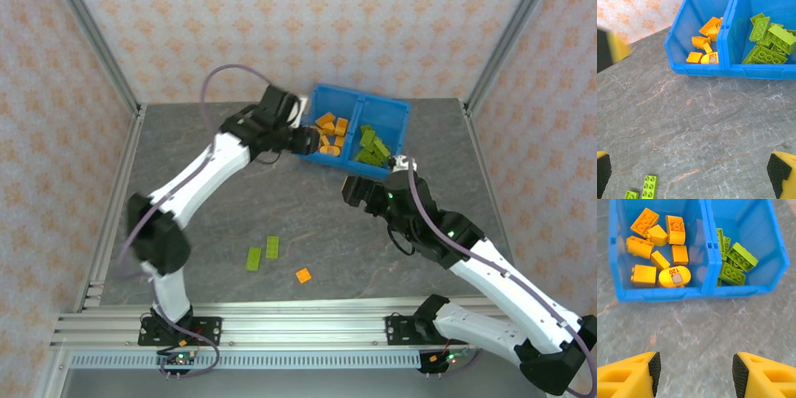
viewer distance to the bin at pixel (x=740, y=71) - 34.3 cm
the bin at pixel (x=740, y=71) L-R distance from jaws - 11.0 cm to the right
